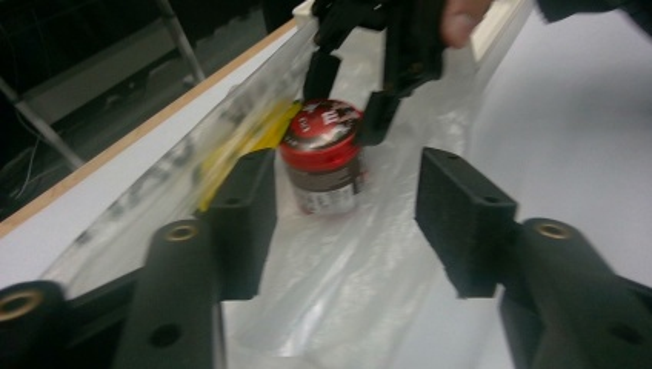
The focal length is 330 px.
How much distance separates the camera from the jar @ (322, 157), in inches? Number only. 8.8
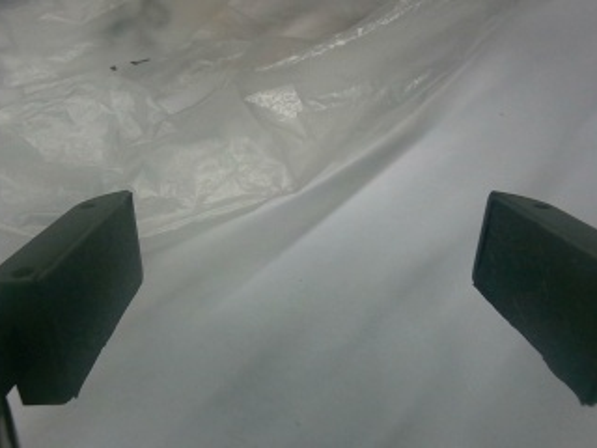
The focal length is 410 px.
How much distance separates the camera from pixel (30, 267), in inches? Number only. 2.6
